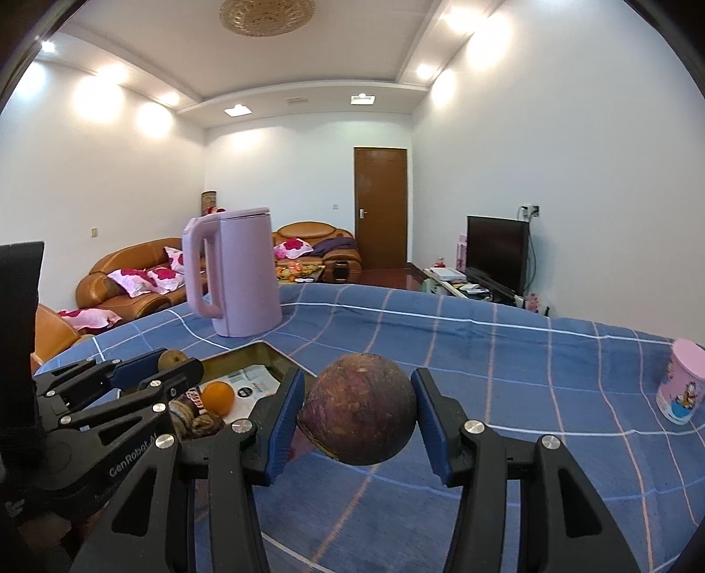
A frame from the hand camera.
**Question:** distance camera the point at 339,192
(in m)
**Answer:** 4.039 m

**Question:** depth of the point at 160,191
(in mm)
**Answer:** 2696 mm

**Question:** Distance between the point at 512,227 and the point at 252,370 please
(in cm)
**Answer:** 161.7 cm

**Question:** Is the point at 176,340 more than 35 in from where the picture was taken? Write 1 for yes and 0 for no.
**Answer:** 0

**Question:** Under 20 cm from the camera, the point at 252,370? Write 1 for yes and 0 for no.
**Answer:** 0

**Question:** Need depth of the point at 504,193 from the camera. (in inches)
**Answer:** 64.4 in

